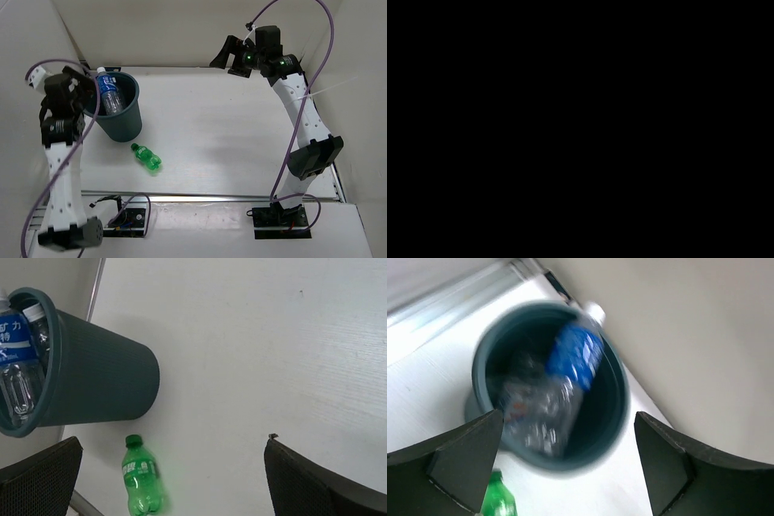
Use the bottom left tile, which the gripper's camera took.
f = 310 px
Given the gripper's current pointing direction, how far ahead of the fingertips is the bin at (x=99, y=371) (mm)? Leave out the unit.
263
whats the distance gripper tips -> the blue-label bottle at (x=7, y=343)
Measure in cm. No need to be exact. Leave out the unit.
42
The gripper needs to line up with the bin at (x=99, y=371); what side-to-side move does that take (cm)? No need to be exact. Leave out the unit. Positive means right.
-13
